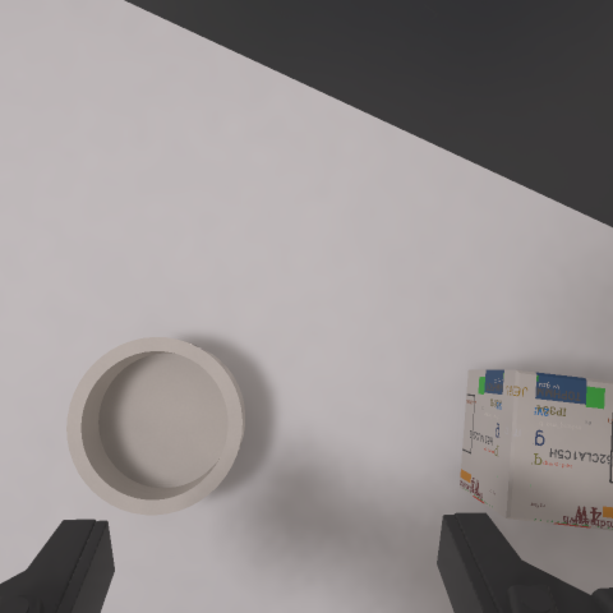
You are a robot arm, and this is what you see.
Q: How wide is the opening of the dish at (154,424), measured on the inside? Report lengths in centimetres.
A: 4.4
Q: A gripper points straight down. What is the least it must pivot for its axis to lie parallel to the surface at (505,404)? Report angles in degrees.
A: 0
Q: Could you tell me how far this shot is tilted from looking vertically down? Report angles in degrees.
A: 7
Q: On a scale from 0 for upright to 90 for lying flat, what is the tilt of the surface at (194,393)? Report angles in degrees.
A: 90
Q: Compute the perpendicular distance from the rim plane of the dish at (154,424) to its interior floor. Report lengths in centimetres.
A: 1.5
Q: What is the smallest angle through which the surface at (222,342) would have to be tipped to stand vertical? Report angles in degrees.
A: 90
